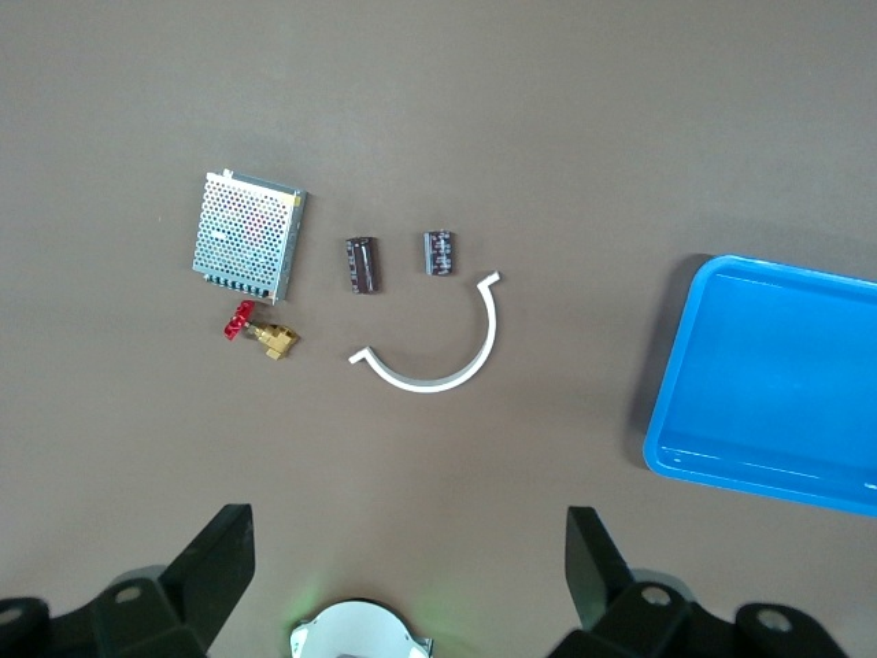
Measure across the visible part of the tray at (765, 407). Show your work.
True size ≈ 26.2 cm
Opposite edges: (757, 493), (799, 269)
Size in the image = √((799 − 757)² + (493 − 269)²) = 228 px
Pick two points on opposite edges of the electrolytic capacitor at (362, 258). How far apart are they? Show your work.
True size ≈ 6.2 cm
Opposite edges: (361, 237), (364, 293)
Size in the image = √((364 − 361)² + (293 − 237)²) = 56 px
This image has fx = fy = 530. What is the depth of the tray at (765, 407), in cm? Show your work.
Depth = focal length × true size ÷ size in the image = 530 × 26.2 ÷ 228 = 60.9 cm
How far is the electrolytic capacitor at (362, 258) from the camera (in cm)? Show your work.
Depth = focal length × true size ÷ size in the image = 530 × 6.2 ÷ 56 = 58.7 cm
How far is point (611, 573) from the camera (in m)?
0.115
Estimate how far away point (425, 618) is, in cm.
72.1
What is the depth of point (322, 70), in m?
0.573
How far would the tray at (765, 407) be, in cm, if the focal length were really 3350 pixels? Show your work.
Depth = focal length × true size ÷ size in the image = 3350 × 26.2 ÷ 228 = 385.0 cm
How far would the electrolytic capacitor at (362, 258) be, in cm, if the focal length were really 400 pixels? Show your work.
Depth = focal length × true size ÷ size in the image = 400 × 6.2 ÷ 56 = 44.3 cm
